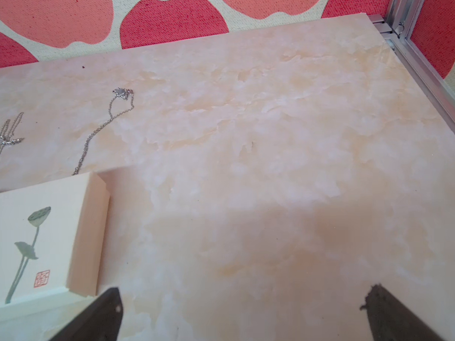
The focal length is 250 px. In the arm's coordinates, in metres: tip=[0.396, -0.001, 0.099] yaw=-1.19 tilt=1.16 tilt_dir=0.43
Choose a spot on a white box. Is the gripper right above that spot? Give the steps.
White box: pixel (58, 210)
Going straight down, the gripper lands at: (256, 336)
Offset right in the image ≈ -0.146 m
Offset up in the image ≈ 0.070 m
Image right, in the arm's axes = (cos(yaw), sin(yaw)) = (cos(-1.19), sin(-1.19)) = (0.372, -0.928)
Image up, in the arm's axes = (-sin(yaw), cos(yaw)) = (0.928, 0.372)
Move = offset right × image right + offset up × image up = -0.146 × (0.372, -0.928) + 0.070 × (0.928, 0.372) = (0.011, 0.162) m
Goal = tip + move = (0.396, -0.001) + (0.011, 0.162) = (0.407, 0.161) m
Length of the move = √(0.011² + 0.162²) = 0.162 m
Lined up (within 0.02 m)? 0.162 ≥ 0.02, so no
